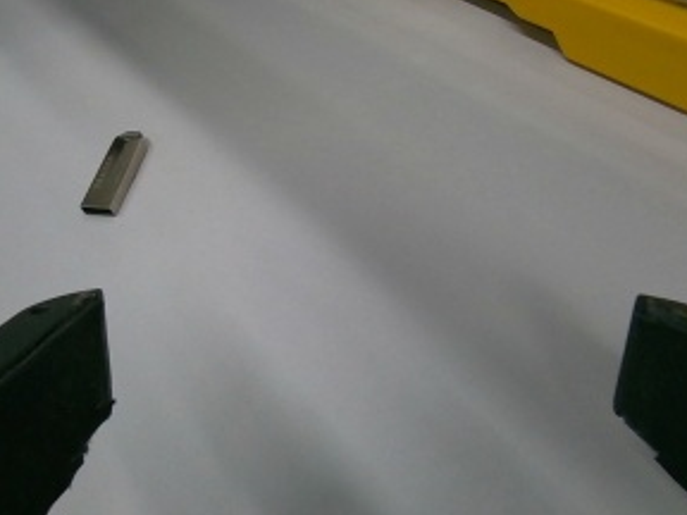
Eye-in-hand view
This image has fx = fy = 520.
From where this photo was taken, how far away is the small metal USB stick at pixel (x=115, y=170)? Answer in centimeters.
18.4 cm
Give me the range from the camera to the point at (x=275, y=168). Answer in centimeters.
18.4 cm
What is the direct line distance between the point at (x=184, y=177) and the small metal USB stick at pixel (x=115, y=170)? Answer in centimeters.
2.6 cm
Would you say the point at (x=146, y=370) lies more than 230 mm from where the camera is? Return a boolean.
False
